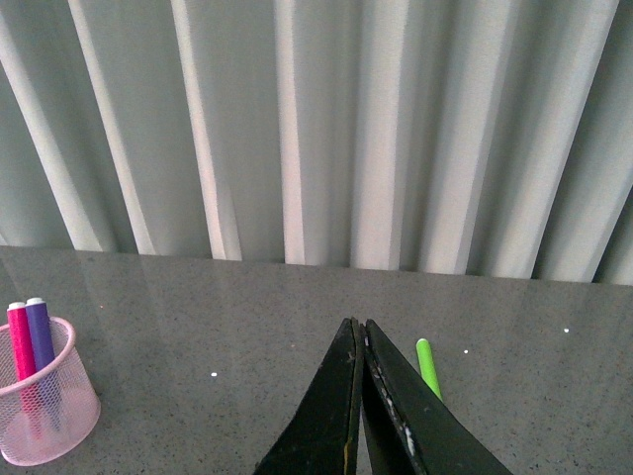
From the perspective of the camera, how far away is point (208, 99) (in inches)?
20.36

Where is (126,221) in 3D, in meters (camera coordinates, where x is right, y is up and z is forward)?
(-0.334, 0.038, 0.687)

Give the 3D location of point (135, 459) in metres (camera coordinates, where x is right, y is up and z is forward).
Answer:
(-0.163, -0.195, 0.350)

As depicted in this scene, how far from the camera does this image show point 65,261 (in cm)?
64.8

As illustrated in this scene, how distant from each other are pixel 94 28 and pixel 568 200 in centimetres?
66.4

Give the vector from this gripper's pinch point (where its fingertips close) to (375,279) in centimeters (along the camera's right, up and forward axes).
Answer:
(8.1, -3.4, 50.3)

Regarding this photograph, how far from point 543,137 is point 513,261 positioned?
0.631 ft

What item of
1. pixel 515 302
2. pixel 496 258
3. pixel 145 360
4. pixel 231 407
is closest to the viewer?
pixel 231 407

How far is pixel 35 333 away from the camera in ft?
1.13

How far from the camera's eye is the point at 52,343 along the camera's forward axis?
1.196 ft

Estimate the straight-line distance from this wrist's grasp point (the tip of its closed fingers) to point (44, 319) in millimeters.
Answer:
360

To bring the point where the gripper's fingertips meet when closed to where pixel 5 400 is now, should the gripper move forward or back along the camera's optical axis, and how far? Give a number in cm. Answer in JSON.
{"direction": "forward", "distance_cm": 19.8}

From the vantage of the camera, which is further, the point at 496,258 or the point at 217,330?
the point at 496,258

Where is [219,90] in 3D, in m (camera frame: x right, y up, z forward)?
(-0.131, 0.203, 0.523)

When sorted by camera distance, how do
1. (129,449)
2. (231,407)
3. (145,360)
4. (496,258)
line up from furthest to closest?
(496,258)
(145,360)
(231,407)
(129,449)

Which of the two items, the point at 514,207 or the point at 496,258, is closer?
the point at 514,207

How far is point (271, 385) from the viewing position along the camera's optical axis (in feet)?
1.39

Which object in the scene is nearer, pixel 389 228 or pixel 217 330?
pixel 217 330

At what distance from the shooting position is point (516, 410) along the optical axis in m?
0.40

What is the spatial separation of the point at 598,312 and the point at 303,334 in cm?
40.6

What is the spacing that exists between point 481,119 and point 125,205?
1.892 ft

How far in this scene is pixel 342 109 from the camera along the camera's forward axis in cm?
55.6

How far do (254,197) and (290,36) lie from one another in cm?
24.8

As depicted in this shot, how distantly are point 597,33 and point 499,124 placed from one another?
13.8 cm

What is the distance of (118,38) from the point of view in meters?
0.49

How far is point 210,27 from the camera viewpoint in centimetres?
48.4

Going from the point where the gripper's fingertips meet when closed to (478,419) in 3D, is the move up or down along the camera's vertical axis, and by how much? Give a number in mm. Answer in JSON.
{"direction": "down", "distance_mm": 153}
